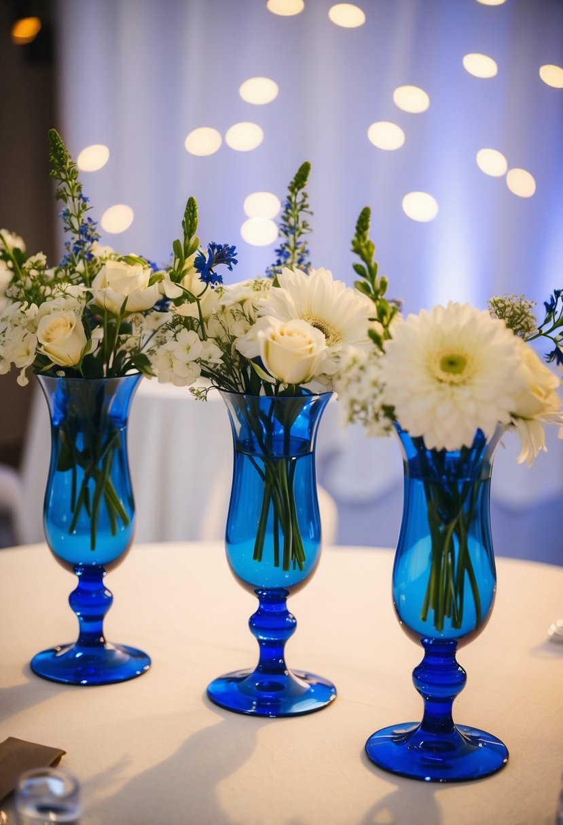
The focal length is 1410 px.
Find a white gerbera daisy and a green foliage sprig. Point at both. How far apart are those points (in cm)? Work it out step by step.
White gerbera daisy: pixel (451, 375), depth ≈ 87.1 cm
Green foliage sprig: pixel (373, 279), depth ≈ 90.5 cm
Offset across the image ≈ 7.8 cm
Depth offset = 90.5 - 87.1 = 3.4 cm
Total distance = √(offset across the image² + depth offset²) = √(7.8² + 3.4²) = 8.5 cm
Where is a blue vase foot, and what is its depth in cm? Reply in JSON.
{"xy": [437, 753], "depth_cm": 95.8}
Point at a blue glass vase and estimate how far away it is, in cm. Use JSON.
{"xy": [443, 608], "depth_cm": 92.9}
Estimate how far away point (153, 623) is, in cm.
121.2
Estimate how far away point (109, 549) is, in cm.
110.9
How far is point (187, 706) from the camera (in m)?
1.046
